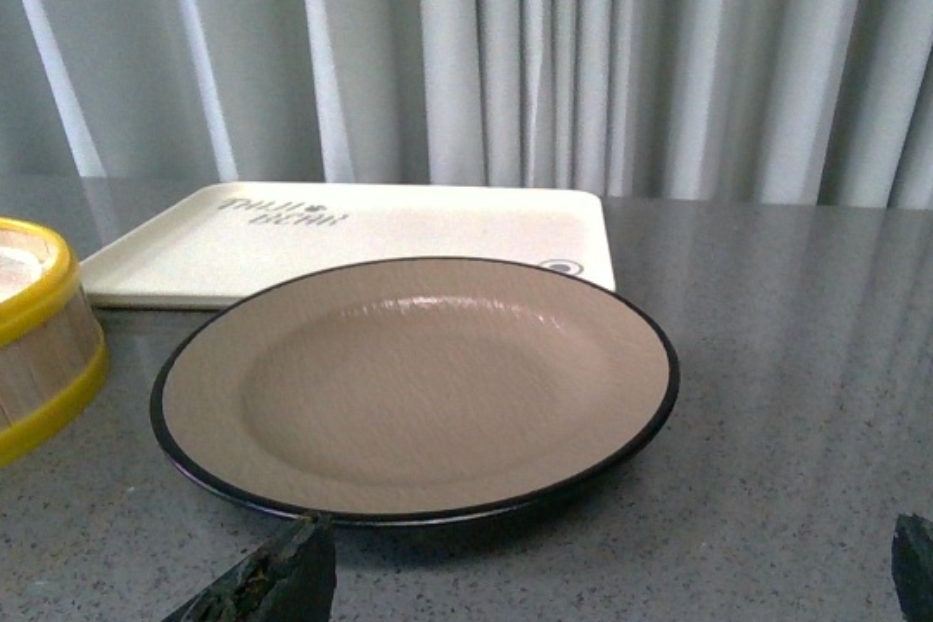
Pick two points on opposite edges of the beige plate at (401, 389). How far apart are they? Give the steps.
True span ≈ 21.0 cm
Edge pixels: (152, 400), (677, 382)
Apparent span = √((677 - 152)² + (400 - 382)²) = 525 px
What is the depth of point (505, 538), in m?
0.273
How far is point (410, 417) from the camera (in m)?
0.309
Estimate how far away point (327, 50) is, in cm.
64.1
